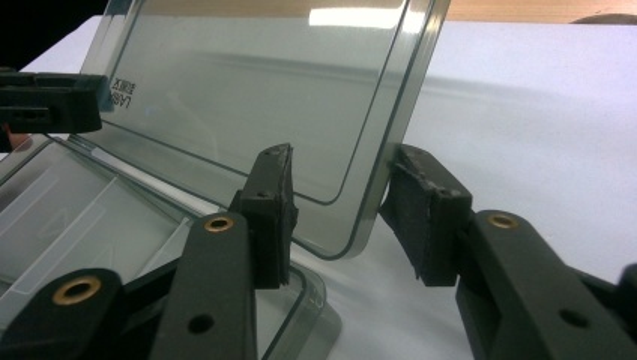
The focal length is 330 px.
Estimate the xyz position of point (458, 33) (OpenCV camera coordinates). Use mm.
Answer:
(78, -81, 180)

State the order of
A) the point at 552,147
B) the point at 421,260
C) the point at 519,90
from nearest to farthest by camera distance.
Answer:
the point at 421,260 < the point at 552,147 < the point at 519,90

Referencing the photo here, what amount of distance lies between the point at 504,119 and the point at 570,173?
34 millimetres

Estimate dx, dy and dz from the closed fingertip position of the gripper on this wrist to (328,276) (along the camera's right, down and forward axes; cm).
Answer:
(-0.5, 3.1, 1.2)

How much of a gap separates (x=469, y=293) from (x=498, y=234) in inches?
0.60

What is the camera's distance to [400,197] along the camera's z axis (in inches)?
3.65

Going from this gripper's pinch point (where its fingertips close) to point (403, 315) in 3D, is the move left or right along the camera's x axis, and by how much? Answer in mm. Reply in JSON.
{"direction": "right", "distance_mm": 19}

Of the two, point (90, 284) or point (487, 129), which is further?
point (487, 129)

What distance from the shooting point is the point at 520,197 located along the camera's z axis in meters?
0.117

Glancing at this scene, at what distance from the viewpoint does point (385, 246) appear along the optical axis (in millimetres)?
124

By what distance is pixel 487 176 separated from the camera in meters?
0.126

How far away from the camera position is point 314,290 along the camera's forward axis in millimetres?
79

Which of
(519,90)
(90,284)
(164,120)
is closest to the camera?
(90,284)

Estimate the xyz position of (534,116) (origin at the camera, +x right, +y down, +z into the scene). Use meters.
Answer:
(0.090, -0.026, 0.134)

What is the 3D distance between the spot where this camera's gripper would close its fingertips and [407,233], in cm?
3.0

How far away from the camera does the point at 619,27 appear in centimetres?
14.7

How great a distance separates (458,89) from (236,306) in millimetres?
147

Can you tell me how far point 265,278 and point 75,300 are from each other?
37 mm

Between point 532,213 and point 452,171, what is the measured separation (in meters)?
0.031

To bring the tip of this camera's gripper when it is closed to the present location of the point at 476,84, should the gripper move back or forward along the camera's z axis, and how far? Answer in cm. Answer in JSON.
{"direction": "forward", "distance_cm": 4.2}

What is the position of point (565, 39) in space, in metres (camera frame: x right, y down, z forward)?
(0.117, -0.066, 0.153)

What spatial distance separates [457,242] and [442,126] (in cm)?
8.5

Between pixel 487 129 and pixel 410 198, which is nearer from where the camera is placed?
pixel 410 198

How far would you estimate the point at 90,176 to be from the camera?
0.164 metres

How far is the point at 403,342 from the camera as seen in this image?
0.337 ft

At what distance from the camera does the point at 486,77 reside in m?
0.155

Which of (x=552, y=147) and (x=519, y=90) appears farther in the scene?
(x=519, y=90)
